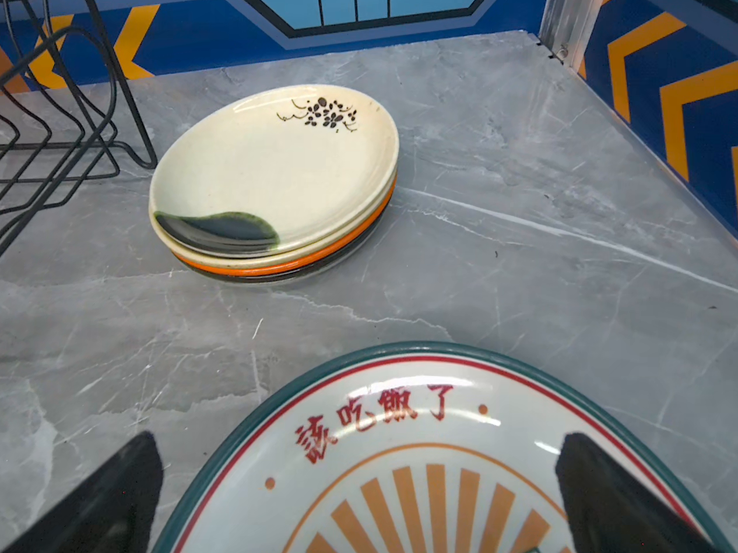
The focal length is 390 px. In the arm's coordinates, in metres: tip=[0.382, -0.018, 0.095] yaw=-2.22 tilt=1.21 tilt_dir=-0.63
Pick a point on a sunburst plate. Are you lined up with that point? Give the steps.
Sunburst plate: at (423, 495)
Going straight down, the gripper lands at: (369, 502)
Error right in the image ≈ 0.019 m
Error up in the image ≈ 0.002 m
Image right, in the arm's axes = (cos(yaw), sin(yaw)) = (cos(-2.22), sin(-2.22)) = (-0.605, -0.797)
Image up, in the arm's axes = (-sin(yaw), cos(yaw)) = (0.797, -0.605)
Move = error right · image right + error up · image up = 0.019 · (-0.605, -0.797) + 0.002 · (0.797, -0.605) = (-0.010, -0.016) m
New position = tip + move = (0.382, -0.018) + (-0.010, -0.016) = (0.372, -0.034) m
Length of the move = √((-0.010)² + (-0.016)²) = 0.019 m
Lined up (within 0.02 m)? 0.019 < 0.02, so yes
